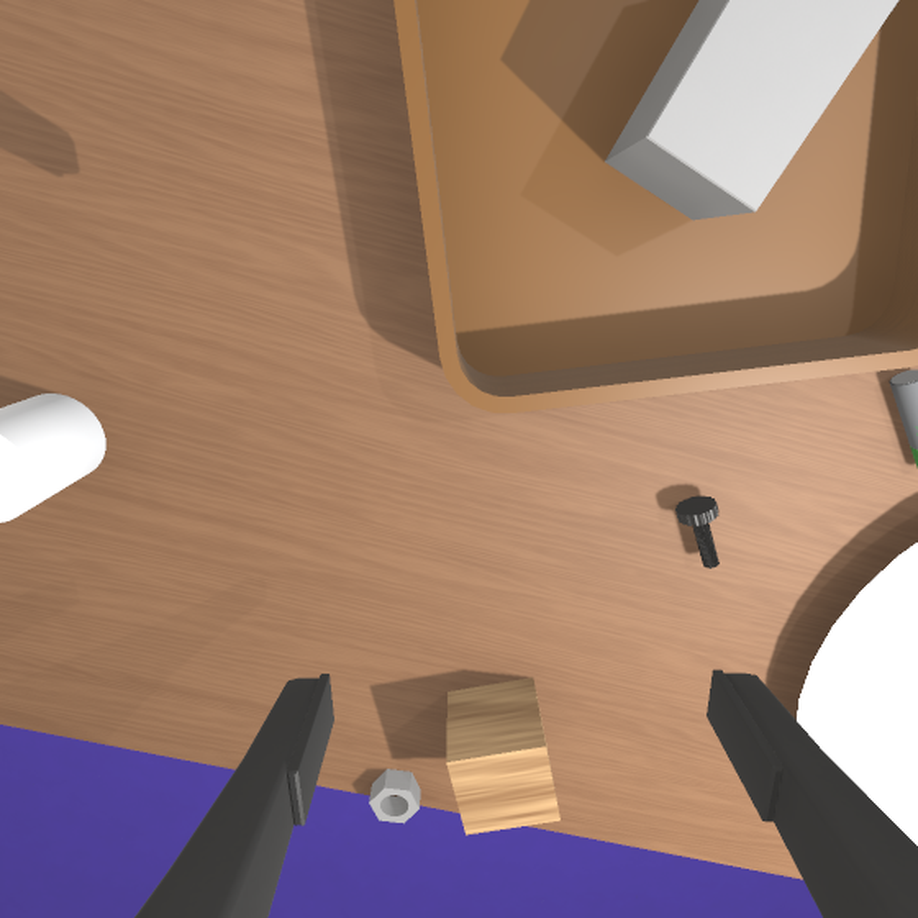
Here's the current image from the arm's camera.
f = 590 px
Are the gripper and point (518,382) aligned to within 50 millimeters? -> yes
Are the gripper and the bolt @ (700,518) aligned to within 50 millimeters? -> no
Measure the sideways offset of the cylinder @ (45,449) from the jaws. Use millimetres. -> 183 millimeters left
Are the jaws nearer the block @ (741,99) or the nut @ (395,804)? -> the block
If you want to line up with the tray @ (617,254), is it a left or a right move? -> right
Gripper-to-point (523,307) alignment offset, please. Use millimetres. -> 17 millimeters right, 53 millimeters up
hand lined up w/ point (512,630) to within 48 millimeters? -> no
